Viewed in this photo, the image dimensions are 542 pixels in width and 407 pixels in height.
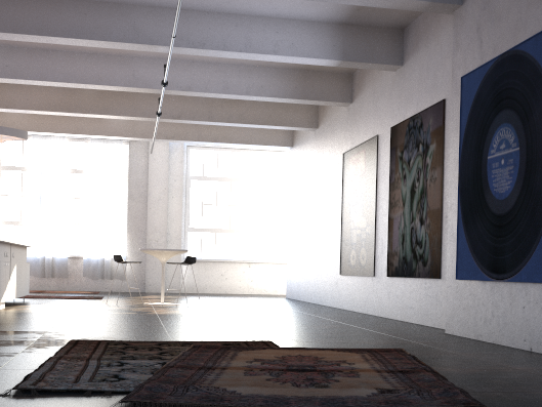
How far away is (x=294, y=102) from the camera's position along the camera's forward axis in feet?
50.6

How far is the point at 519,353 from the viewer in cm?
724

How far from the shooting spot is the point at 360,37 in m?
12.4

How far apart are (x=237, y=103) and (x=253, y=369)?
12924 millimetres

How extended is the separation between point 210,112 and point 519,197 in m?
10.7

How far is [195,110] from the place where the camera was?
17.8 meters

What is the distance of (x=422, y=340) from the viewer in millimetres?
8400

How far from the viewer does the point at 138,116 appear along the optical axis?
696 inches

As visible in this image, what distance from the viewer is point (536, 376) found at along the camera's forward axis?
5.53m

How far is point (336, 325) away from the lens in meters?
10.6

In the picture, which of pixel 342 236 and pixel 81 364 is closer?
pixel 81 364

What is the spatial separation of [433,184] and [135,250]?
43.7ft

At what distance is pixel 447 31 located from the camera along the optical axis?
10693 mm

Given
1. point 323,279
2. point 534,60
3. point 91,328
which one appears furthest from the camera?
point 323,279

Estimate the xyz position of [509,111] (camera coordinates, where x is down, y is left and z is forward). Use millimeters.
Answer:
(-840, -2163, 8153)

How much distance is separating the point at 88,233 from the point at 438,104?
13.7m

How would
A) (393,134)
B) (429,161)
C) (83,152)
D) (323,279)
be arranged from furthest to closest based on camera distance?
(83,152) > (323,279) > (393,134) > (429,161)

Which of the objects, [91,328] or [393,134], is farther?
[393,134]

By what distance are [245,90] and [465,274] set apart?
274 inches

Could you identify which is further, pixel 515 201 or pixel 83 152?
pixel 83 152

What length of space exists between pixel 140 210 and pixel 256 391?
1895 cm

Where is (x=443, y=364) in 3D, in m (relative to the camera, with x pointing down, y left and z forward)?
(1.12, -1.20, 6.21)

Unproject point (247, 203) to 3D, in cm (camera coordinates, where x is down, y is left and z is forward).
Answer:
(1, 60, 2380)
